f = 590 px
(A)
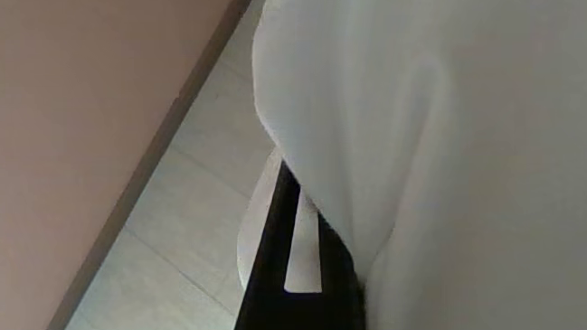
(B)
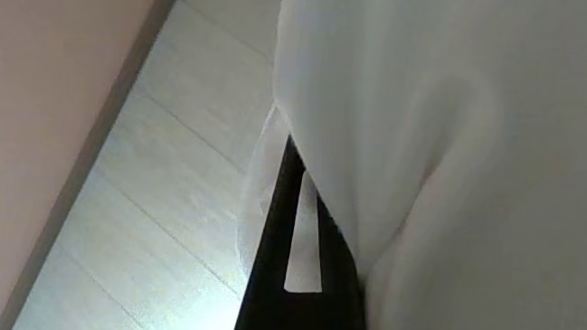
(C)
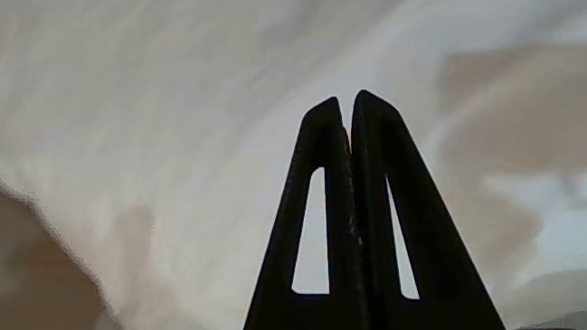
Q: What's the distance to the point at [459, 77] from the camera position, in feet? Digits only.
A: 1.2
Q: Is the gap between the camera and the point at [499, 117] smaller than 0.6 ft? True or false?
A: false
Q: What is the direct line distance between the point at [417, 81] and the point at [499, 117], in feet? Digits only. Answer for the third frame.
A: 0.2
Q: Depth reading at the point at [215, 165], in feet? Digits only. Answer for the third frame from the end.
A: 4.0
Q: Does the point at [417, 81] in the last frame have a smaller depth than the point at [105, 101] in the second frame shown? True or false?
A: true
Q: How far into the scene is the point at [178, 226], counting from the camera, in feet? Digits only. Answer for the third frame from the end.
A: 4.1
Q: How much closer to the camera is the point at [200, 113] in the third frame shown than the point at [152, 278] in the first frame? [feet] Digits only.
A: 2.9
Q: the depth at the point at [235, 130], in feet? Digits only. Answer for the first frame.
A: 3.9
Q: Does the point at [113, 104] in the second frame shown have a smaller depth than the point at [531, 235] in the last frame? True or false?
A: false
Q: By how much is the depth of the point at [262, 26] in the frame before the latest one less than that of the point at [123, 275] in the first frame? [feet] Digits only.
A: 0.8
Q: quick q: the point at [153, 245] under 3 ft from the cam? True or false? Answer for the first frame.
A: false
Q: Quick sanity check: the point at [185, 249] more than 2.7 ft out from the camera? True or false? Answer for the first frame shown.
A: true
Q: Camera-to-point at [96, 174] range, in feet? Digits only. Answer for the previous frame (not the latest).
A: 4.3
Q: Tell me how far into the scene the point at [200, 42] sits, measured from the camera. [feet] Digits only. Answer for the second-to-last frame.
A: 3.8
